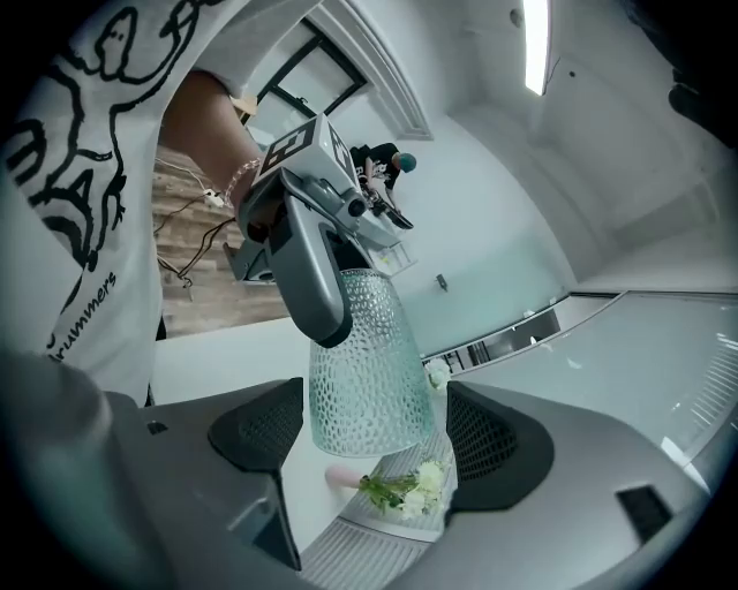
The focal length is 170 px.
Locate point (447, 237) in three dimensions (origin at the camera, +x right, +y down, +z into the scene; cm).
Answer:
(99.4, -74.1, 203.7)

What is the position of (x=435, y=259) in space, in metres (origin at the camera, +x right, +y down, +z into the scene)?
(0.846, -0.469, 2.136)

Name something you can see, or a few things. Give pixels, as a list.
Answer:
- cup (363, 370)

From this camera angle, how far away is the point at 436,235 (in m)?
2.112

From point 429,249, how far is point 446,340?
1201mm

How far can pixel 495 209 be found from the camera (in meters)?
1.707

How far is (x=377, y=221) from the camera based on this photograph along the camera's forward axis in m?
1.867

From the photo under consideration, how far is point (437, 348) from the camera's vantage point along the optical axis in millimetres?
2137

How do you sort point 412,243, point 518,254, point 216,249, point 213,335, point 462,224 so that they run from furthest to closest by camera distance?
point 412,243, point 462,224, point 518,254, point 216,249, point 213,335

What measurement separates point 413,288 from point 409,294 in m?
0.093

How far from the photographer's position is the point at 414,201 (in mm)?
2232

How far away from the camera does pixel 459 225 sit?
6.397 feet

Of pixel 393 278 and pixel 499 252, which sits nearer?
pixel 499 252

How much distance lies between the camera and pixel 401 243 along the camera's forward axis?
2.383 metres

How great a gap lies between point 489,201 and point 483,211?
16.1 cm

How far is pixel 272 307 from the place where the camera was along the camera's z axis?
1.316 meters

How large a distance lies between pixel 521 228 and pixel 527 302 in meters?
0.859

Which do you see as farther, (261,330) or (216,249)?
(216,249)
